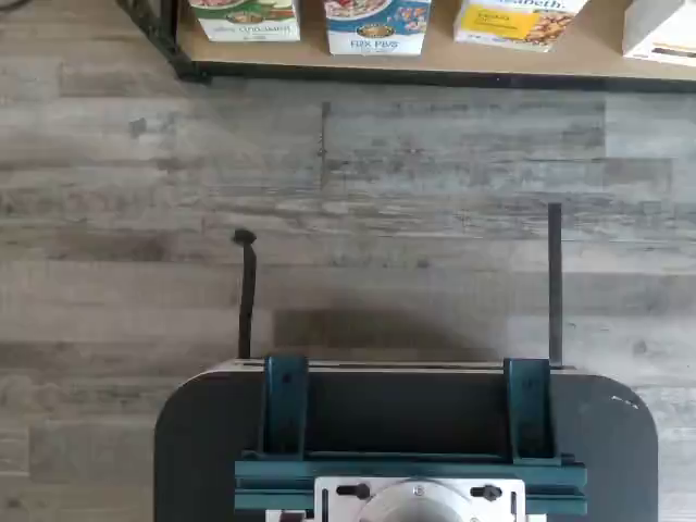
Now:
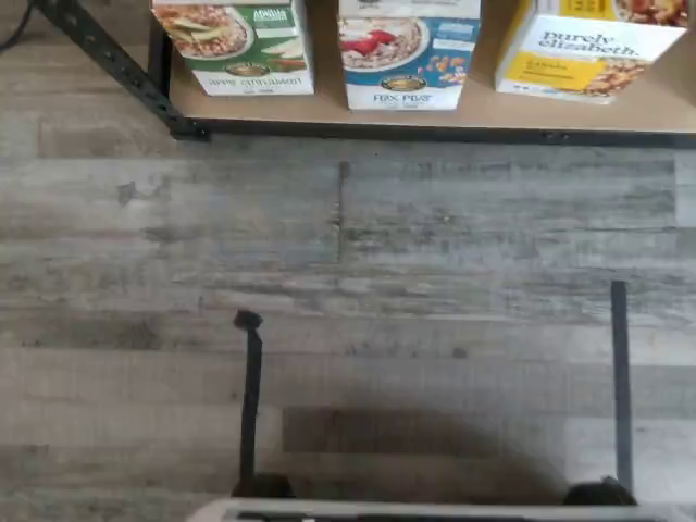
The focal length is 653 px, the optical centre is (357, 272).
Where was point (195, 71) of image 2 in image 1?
[200, 19]
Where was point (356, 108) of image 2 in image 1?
[336, 53]
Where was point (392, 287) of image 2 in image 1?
[366, 209]
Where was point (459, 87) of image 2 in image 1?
[421, 35]
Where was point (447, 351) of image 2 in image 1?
[413, 262]
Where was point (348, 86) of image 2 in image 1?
[329, 33]
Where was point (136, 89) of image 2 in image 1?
[150, 34]
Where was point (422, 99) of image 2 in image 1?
[391, 45]
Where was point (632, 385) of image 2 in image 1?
[564, 289]
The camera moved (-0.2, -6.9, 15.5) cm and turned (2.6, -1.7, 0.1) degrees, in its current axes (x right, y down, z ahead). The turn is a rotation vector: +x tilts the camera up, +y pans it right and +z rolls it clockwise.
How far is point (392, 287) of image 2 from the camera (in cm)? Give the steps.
Same point in image 1: (366, 209)
Lens distortion: small
With the camera's turn undone = (366, 209) rotated by (-2.6, 1.7, -0.1) degrees = (385, 239)
Disparity in y = 239 − 287 = -48 px
Pixels from centre = 239 − 272 = -33 px
Depth = (focal length × move down − pixels from centre × move ahead) / disparity = (653 × (-6.9) − (-33) × 15.5) / (-48) = (-4505.7 − (-511.5)) / (-48) = -3994.2 / (-48) = 83.2 cm
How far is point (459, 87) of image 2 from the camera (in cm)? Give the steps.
Same point in image 1: (421, 35)
Lens distortion: small
With the camera's turn undone = (421, 35) rotated by (-2.6, 1.7, -0.1) degrees = (439, 67)
Disparity in x = 439 − 459 = -20 px
Pixels from centre = 439 − 357 = 82 px
Depth = (focal length × move right − pixels from centre × move ahead) / disparity = (653 × (-0.2) − 82 × 15.5) / (-20) = (-130.6 − 1271) / (-20) = -1401.6 / (-20) = 70.1 cm
